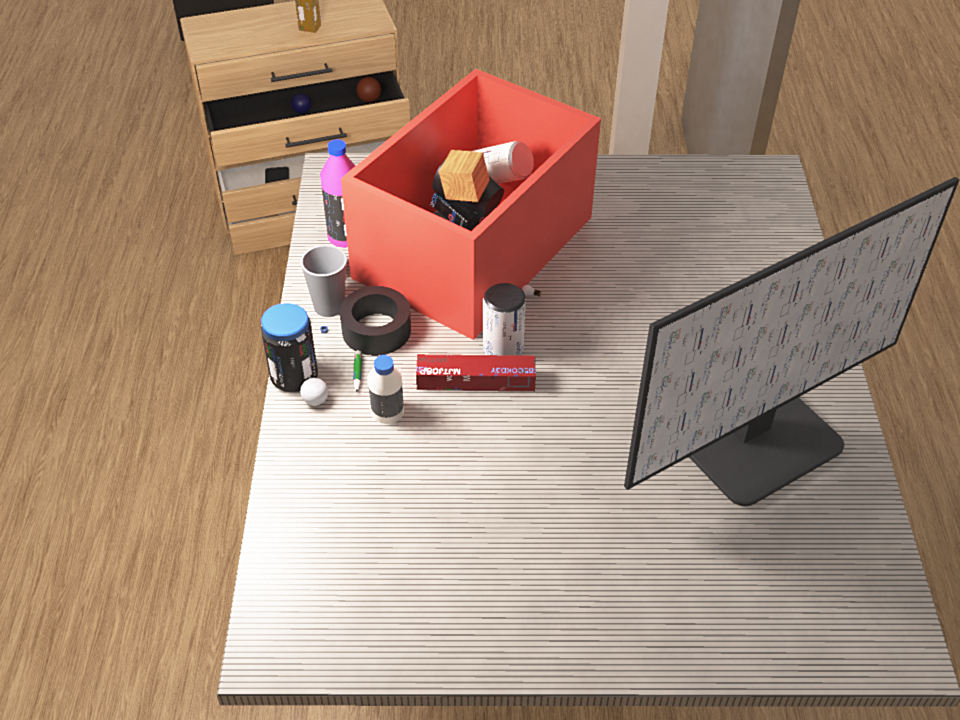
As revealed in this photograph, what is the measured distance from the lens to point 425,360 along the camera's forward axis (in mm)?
1859

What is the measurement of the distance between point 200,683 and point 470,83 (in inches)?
51.56

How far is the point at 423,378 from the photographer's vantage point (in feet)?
6.053

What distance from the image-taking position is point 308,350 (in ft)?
5.942

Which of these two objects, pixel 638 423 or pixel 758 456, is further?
pixel 758 456

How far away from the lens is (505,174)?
79.98 inches

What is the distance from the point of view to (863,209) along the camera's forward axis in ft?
11.173

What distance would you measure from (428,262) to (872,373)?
1.542 meters

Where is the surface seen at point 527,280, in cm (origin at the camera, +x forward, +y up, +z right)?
(202.7, 13.8, 8.2)

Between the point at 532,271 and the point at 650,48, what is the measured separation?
53.51 inches

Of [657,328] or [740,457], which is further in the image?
[740,457]

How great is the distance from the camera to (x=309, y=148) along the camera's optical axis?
9.921ft

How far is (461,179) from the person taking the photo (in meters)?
1.929

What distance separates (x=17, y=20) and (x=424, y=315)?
2.811 meters

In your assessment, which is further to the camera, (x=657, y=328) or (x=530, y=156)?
(x=530, y=156)

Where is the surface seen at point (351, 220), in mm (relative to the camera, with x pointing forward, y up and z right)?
(1934, 230, -212)

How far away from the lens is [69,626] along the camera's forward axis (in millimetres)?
2468
